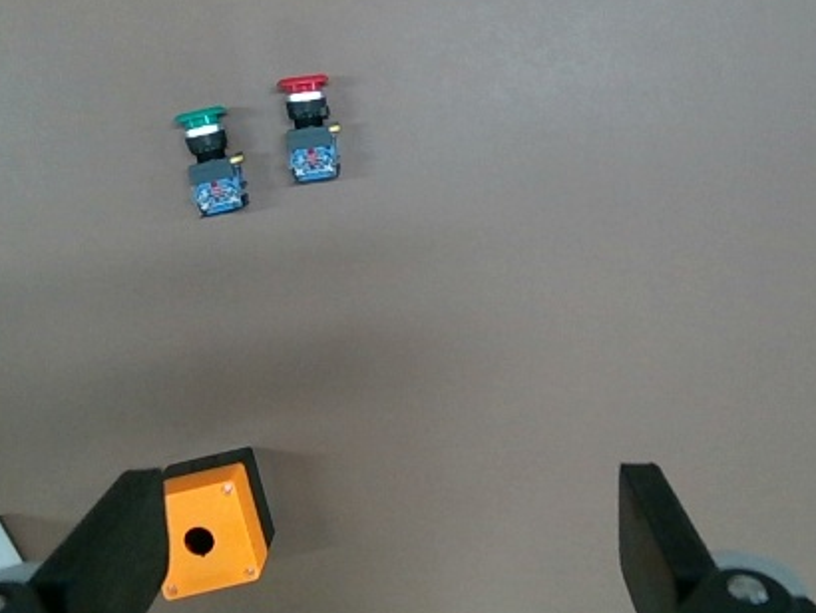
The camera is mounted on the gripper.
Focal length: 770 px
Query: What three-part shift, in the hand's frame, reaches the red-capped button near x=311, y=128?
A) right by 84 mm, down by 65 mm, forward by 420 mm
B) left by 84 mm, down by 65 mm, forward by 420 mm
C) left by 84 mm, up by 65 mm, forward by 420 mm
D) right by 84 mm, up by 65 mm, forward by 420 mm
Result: C)
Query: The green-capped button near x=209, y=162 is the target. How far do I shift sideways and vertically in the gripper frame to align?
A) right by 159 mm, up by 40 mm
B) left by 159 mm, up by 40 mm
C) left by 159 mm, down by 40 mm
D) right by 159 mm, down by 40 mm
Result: B)
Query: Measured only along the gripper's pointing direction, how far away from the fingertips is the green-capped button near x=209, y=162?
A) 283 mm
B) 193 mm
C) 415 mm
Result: C)
